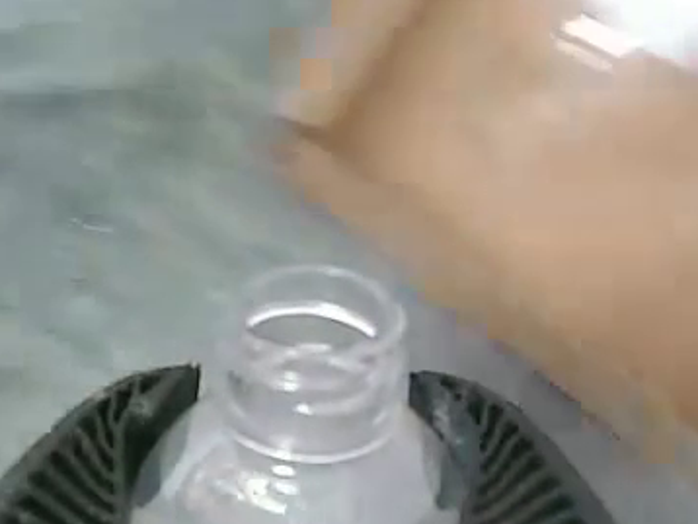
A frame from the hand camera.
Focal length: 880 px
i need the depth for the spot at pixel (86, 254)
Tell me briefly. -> Roughly 24.3 centimetres.
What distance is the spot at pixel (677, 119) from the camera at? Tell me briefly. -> Roughly 28.4 centimetres from the viewpoint.
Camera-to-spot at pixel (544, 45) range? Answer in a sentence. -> The spot at pixel (544, 45) sits about 27.9 centimetres away.
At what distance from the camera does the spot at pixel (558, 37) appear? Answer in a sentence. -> Its depth is about 28.0 centimetres.
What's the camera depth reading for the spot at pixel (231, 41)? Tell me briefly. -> Somewhere near 26.1 centimetres.
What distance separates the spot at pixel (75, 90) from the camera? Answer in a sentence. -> I'd estimate 25.0 centimetres.
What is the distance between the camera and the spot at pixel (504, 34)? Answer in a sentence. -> The camera is 27.7 centimetres from the spot at pixel (504, 34).
